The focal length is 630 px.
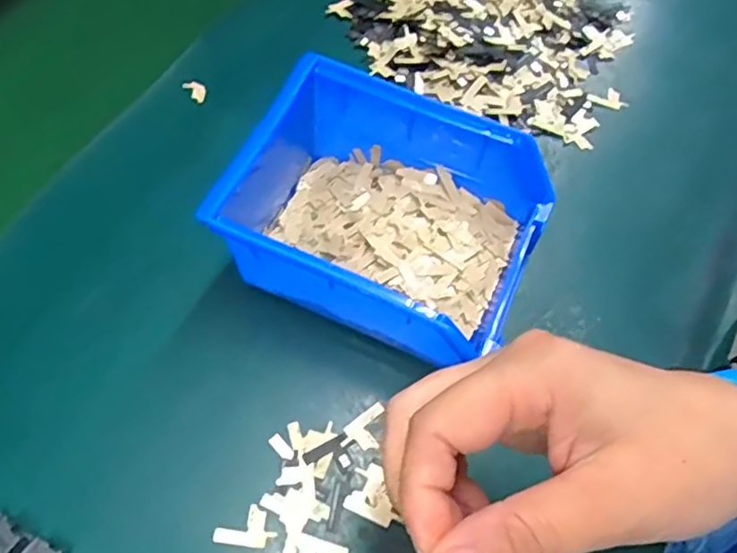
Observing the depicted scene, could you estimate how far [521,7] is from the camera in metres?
0.428

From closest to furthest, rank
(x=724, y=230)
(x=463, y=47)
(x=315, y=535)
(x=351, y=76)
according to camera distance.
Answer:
1. (x=315, y=535)
2. (x=351, y=76)
3. (x=724, y=230)
4. (x=463, y=47)

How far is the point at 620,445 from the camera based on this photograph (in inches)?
6.75

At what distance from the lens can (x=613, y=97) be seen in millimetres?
403

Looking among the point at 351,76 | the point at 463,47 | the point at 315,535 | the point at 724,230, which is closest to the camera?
the point at 315,535

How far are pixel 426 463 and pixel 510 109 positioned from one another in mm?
267

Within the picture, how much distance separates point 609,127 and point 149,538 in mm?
344

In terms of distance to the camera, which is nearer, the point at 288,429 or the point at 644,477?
the point at 644,477

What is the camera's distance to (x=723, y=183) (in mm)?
389

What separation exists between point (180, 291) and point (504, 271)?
167 mm

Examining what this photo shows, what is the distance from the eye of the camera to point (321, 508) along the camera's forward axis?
279 mm

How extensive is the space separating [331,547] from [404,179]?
0.598 ft

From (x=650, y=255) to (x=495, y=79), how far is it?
0.143 metres

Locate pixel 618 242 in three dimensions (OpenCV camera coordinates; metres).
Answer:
(0.146, -0.020, 0.366)

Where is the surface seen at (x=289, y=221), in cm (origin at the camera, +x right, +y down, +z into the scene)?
(-4.2, -2.9, 33.6)

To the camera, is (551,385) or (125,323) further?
(125,323)

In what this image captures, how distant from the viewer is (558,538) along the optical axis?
16.4cm

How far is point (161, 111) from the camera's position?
0.377 m

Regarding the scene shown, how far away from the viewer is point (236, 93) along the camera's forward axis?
38.2 cm

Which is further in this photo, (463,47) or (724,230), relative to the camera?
(463,47)

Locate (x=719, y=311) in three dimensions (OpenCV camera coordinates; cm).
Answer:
(18.6, 1.9, 33.3)

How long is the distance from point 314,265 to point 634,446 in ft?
0.449

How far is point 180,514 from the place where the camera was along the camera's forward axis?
276 mm
